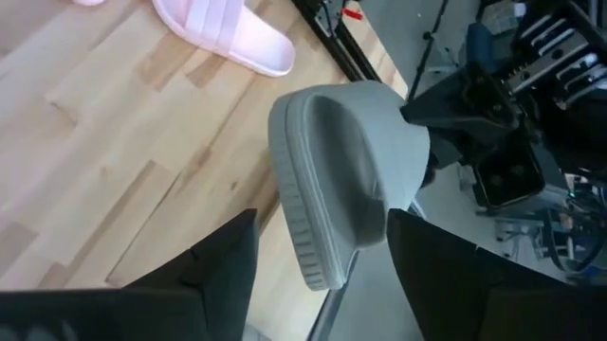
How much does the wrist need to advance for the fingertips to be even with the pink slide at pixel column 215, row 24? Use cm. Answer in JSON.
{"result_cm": 38.1}
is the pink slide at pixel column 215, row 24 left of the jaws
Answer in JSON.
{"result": true}
